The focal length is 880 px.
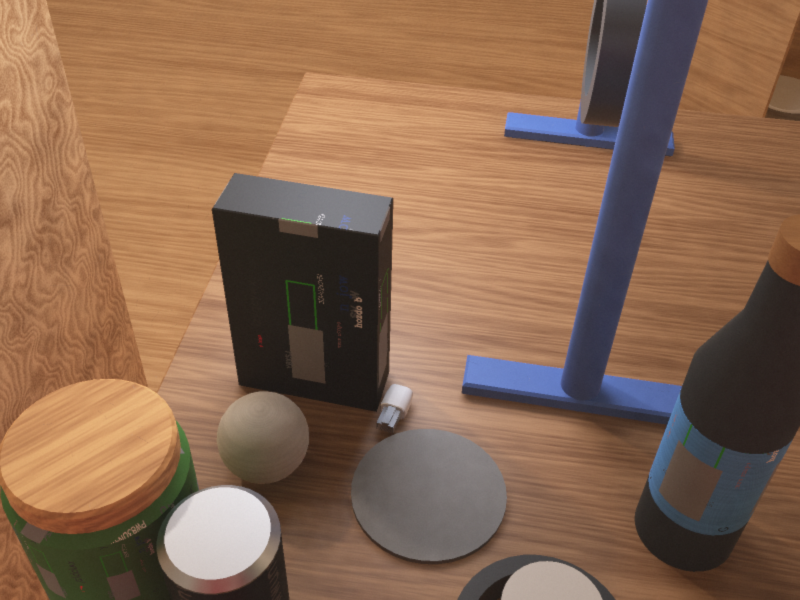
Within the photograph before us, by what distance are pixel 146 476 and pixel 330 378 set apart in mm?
216

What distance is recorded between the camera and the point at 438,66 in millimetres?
2353

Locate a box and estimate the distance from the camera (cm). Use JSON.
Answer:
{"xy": [307, 288], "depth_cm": 53.1}

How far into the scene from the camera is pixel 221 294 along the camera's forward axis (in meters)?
0.678

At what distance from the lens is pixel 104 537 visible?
1.235 feet

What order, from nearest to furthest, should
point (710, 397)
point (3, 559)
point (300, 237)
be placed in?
point (710, 397), point (300, 237), point (3, 559)

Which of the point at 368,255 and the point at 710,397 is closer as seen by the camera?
the point at 710,397

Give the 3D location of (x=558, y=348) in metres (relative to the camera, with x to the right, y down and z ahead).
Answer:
(0.117, 0.036, 0.645)

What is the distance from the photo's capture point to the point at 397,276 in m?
0.698

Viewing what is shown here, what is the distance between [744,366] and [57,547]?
12.65 inches

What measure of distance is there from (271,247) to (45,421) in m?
0.168

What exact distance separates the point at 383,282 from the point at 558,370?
0.157 m

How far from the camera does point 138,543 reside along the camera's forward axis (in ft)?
1.268

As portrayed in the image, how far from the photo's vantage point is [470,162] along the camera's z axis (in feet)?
2.677

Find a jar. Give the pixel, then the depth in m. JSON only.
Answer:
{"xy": [95, 488], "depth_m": 0.374}

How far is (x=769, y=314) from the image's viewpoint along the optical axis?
0.398 m

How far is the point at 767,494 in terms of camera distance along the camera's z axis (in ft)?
1.827

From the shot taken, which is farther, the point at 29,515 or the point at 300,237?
the point at 300,237

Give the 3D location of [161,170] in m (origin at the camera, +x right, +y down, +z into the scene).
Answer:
(-0.538, -0.292, 1.977)
